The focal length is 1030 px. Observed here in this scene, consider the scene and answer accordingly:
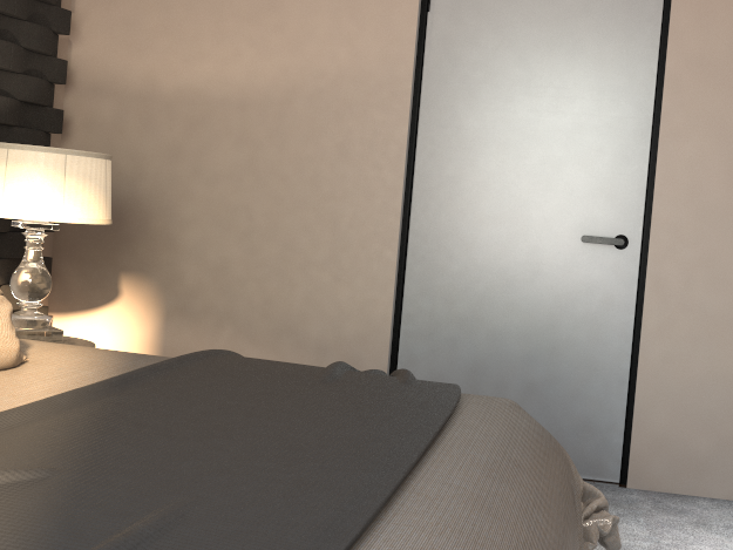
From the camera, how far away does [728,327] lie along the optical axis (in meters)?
3.89

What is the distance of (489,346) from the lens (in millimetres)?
4163

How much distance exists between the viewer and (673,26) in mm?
3891

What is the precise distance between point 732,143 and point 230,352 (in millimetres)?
2295

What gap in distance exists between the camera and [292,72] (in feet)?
14.0

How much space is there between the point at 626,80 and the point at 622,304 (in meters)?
0.89

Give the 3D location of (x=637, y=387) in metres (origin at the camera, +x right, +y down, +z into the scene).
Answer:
(1.06, 0.44, 3.98)

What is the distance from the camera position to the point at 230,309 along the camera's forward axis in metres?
4.36

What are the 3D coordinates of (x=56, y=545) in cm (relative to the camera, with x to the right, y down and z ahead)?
(-32, 28, 113)

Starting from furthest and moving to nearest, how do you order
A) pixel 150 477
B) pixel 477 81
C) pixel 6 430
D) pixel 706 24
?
pixel 477 81, pixel 706 24, pixel 6 430, pixel 150 477

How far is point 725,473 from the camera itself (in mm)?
3911

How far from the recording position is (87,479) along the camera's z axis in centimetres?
134

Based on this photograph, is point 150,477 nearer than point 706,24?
Yes

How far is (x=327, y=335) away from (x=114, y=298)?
931mm

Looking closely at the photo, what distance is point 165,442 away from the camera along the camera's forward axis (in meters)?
1.55

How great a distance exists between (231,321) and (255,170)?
632 millimetres

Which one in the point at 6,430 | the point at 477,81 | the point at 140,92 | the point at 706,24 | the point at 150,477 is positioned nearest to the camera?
the point at 150,477

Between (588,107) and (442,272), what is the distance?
2.91ft

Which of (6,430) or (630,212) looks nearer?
(6,430)

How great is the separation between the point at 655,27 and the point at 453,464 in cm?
277

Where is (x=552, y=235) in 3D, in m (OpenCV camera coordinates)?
(0.75, -0.16, 4.08)

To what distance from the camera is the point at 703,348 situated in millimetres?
3914

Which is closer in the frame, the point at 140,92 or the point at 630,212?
the point at 630,212
